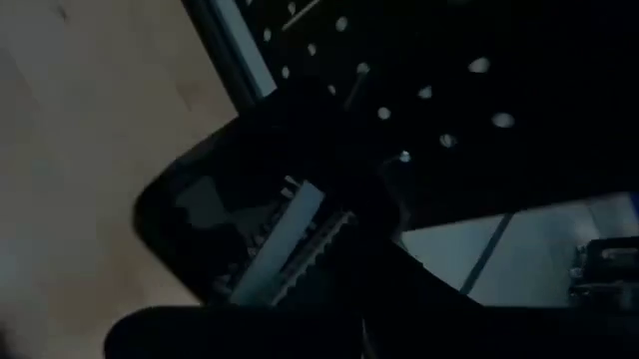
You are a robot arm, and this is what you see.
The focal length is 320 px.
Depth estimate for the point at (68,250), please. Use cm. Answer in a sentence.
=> Measured from the camera, the point at (68,250) is 18.7 centimeters away.
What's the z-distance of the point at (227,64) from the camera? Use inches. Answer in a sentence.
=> The camera sees the point at (227,64) at a depth of 10.8 inches.
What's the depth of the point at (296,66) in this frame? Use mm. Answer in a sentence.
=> The camera is separated from the point at (296,66) by 247 millimeters.
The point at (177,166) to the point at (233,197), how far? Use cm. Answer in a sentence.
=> As the crow flies, the point at (177,166) to the point at (233,197) is 2.9 centimeters.
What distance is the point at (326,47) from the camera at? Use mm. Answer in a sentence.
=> From the lens, the point at (326,47) is about 223 millimeters away.
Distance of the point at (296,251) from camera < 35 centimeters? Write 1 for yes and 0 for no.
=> 1
